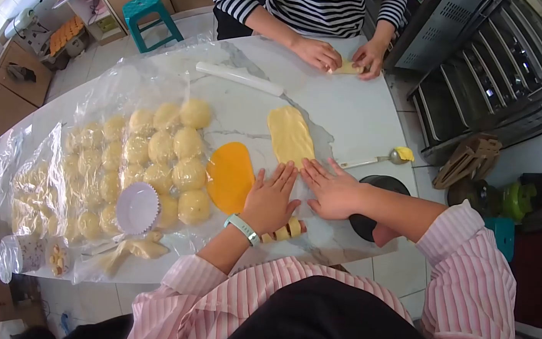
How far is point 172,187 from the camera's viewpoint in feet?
1.445

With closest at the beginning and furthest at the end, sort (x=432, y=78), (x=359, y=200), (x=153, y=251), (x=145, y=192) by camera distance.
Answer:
1. (x=359, y=200)
2. (x=145, y=192)
3. (x=153, y=251)
4. (x=432, y=78)

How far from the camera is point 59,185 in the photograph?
0.422 metres

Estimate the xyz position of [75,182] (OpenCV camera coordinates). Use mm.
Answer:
(-479, 15, 434)

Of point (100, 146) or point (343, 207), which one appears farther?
point (100, 146)

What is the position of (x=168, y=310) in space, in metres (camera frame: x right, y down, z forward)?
(-0.126, 0.169, 0.233)

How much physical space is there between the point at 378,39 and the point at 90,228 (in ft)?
2.755

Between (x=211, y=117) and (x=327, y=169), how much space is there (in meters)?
0.280

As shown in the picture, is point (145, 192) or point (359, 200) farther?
point (145, 192)

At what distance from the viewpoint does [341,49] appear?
0.568m

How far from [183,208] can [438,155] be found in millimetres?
1413

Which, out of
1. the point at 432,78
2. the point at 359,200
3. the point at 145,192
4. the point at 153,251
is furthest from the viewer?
the point at 432,78

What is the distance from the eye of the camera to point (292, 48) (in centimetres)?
51.1

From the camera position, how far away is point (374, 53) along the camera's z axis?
0.498 meters

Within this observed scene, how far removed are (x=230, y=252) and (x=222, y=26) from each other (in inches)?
56.12

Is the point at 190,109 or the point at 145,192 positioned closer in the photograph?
the point at 145,192

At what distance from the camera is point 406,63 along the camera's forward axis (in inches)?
50.53

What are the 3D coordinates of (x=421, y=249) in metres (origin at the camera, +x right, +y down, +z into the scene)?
(0.226, 0.113, 0.288)

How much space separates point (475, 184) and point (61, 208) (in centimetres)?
195.0

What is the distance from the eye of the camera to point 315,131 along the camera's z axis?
1.658 ft

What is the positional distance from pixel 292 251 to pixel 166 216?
0.263 m

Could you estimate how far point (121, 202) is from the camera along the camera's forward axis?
397mm

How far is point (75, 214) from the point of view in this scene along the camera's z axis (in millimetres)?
421
